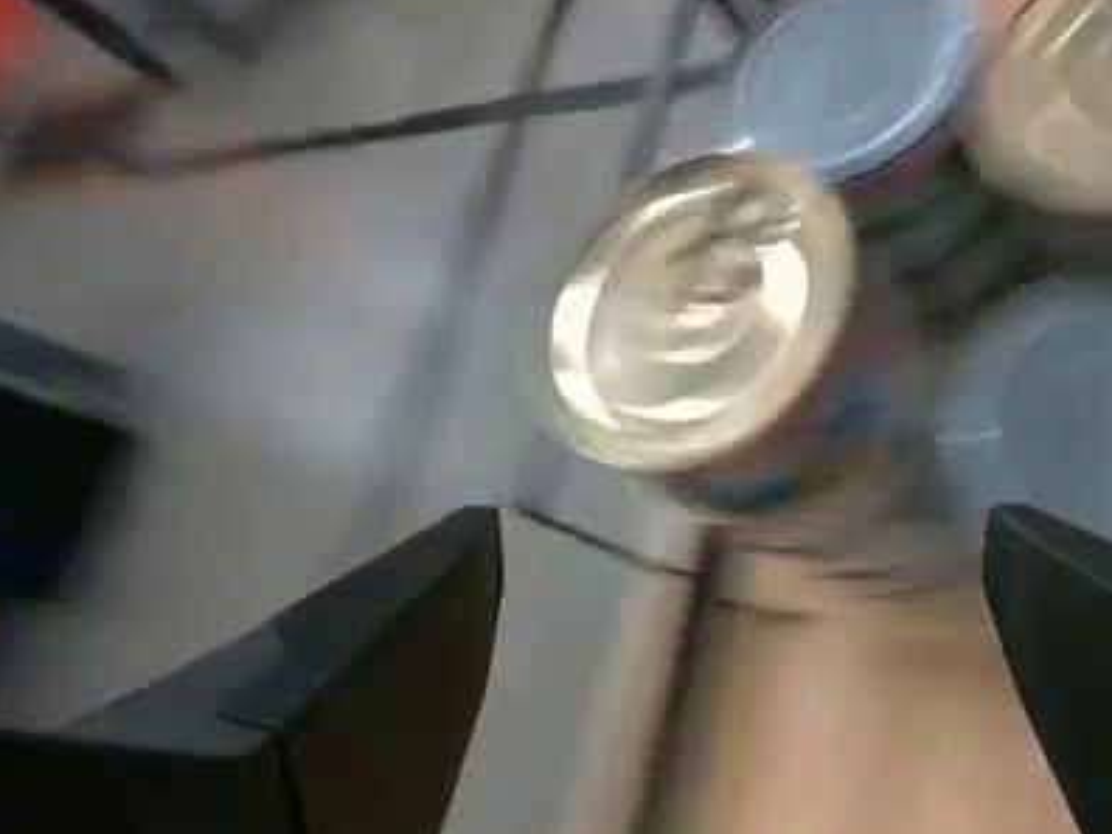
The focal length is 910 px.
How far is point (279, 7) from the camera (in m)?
3.107
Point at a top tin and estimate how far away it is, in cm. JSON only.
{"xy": [706, 296], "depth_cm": 21.8}
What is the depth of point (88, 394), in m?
2.433
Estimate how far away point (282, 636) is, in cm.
7.0
